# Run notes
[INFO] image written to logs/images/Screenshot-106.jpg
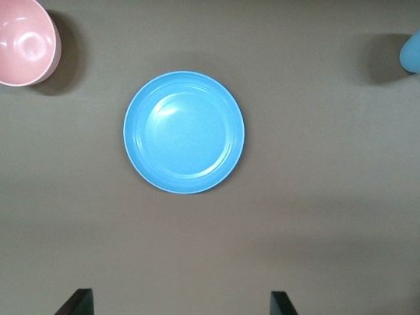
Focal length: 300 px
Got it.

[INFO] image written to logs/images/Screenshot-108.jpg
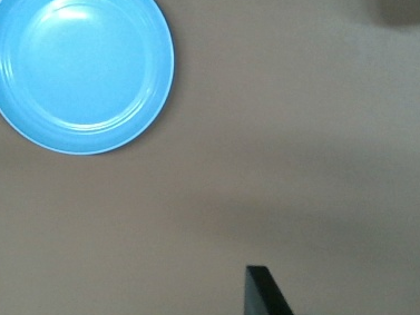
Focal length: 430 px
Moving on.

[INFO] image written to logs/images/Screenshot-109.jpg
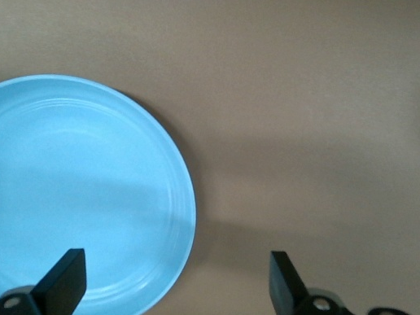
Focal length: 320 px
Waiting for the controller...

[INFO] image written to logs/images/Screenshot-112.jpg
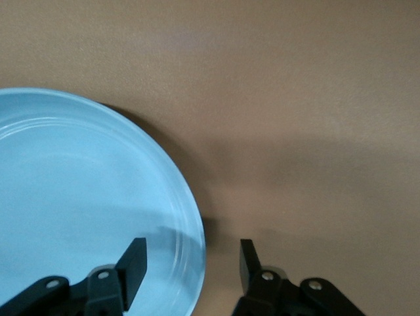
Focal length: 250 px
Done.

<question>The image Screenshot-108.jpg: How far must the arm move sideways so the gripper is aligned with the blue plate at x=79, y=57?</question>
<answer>left by 6.3 centimeters</answer>
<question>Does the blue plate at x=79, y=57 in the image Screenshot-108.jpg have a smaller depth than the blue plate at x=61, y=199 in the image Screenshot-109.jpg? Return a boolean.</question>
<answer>false</answer>
